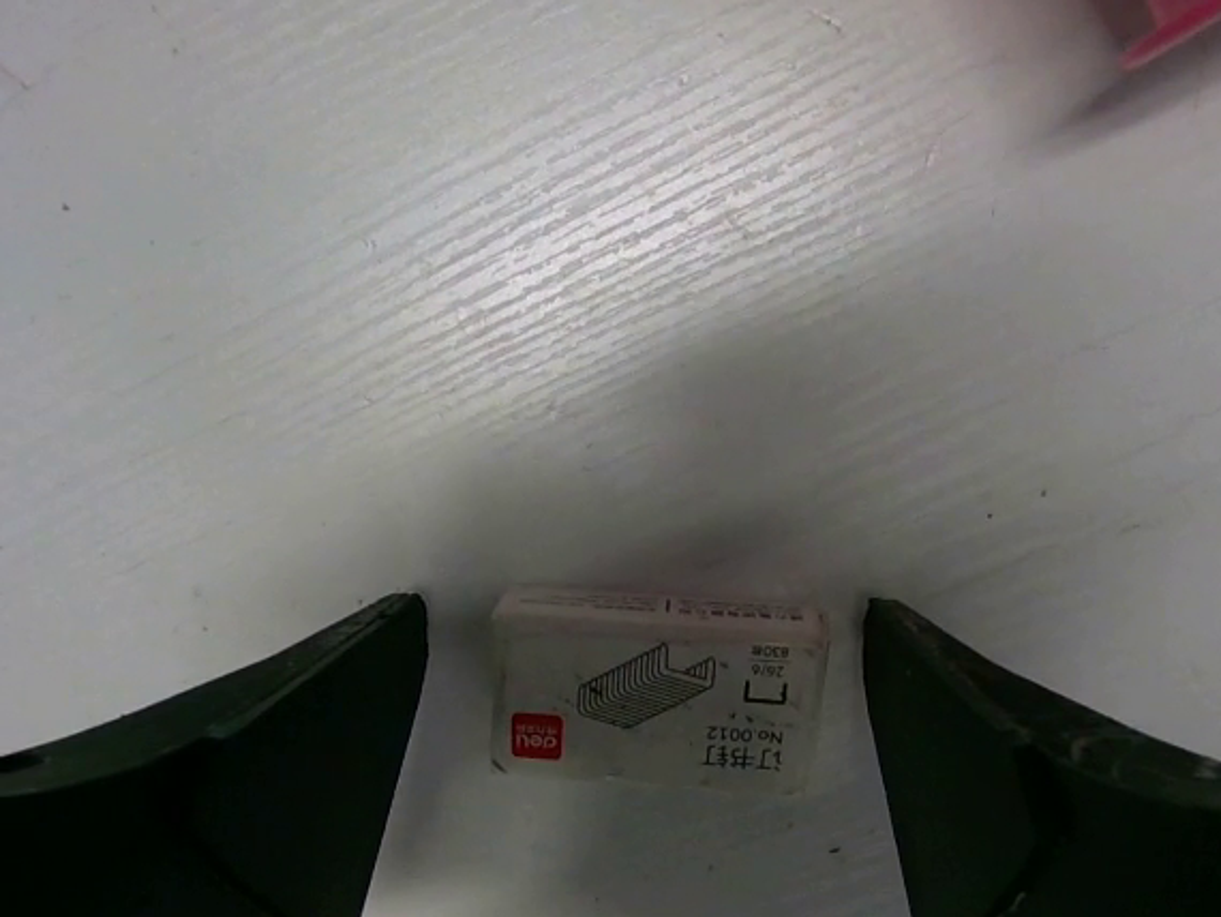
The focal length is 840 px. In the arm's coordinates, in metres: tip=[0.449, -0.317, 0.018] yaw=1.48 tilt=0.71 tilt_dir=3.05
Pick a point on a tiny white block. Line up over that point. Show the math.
Tiny white block: at (660, 690)
Spot straight below the gripper: (639, 617)
Error right in the image ≈ 0.004 m
Error up in the image ≈ -0.009 m
Image right, in the arm's axes = (cos(yaw), sin(yaw)) = (cos(1.48), sin(1.48)) = (0.091, 0.996)
Image up, in the arm's axes = (-sin(yaw), cos(yaw)) = (-0.996, 0.091)
Move = error right * image right + error up * image up = 0.004 * (0.091, 0.996) + (-0.009) * (-0.996, 0.091) = (0.009, 0.003) m
New position = tip + move = (0.449, -0.317) + (0.009, 0.003) = (0.458, -0.314) m
Distance to move = sqrt(0.009^2 + 0.003^2) = 0.009 m
Lined up to begin with (within 0.02 m)? 0.009 < 0.02, so yes
